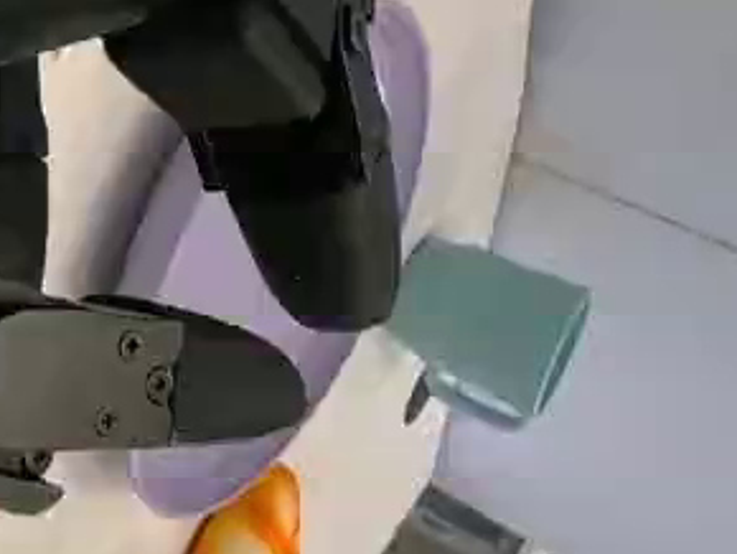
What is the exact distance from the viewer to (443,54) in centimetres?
51.1

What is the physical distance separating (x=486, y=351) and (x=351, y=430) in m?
0.12

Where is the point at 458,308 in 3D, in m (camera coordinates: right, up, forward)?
(0.049, -0.018, 0.577)

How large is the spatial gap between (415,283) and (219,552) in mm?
202

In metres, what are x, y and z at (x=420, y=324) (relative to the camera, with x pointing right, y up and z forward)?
(0.028, -0.027, 0.587)

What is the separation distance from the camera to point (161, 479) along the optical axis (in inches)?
14.38

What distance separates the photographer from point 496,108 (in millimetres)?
639

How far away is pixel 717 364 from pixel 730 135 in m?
0.17

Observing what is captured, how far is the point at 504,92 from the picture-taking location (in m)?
0.64

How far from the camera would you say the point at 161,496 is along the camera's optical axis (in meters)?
0.36

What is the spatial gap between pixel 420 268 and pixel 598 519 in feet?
1.24

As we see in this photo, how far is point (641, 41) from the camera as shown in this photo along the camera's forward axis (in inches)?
24.34

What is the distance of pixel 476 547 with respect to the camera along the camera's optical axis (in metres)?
1.76

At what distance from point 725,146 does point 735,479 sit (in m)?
0.26

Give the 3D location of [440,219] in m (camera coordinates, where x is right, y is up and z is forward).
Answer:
(0.043, 0.036, 0.630)

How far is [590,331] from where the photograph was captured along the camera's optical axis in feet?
2.50

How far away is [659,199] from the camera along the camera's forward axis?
671 mm

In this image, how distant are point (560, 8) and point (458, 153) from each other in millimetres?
116
